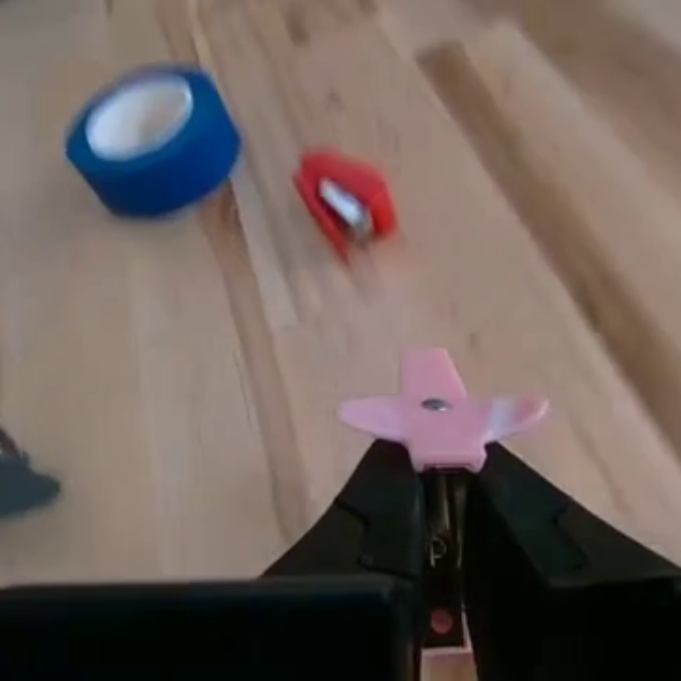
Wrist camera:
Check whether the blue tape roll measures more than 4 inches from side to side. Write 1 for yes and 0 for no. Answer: 0
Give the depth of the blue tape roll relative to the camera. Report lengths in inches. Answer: About 9.2 inches.
